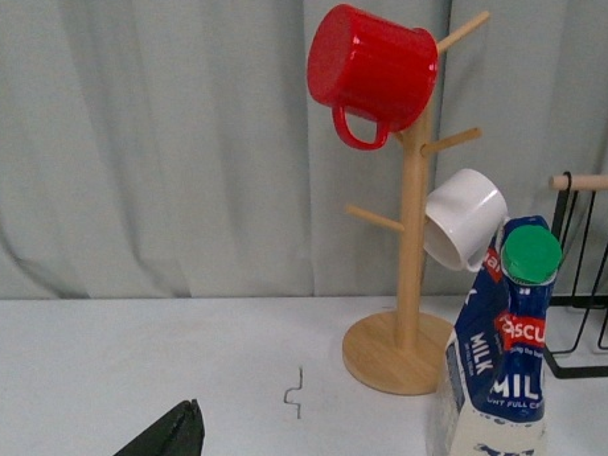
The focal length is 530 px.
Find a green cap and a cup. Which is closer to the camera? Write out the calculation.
Green cap: pixel (533, 250), depth ≈ 27.3 cm
Cup: pixel (370, 65), depth ≈ 33.4 cm
Depths: 27.3 < 33.4
Closer to the camera: green cap
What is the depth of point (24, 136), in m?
0.48
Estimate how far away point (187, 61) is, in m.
0.44
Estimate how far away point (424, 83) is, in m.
0.36
